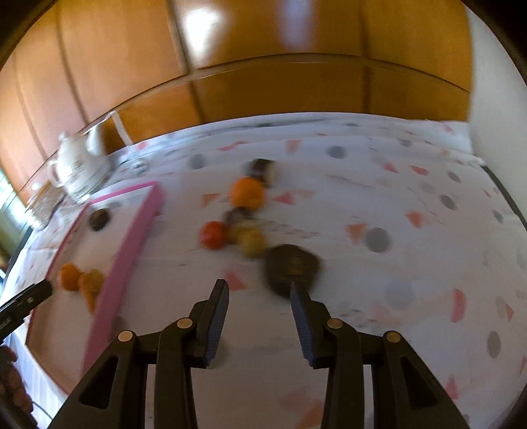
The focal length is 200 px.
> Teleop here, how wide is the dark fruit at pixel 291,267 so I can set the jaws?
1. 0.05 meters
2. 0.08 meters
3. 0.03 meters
1.
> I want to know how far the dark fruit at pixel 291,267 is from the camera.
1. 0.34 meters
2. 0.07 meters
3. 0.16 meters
3.
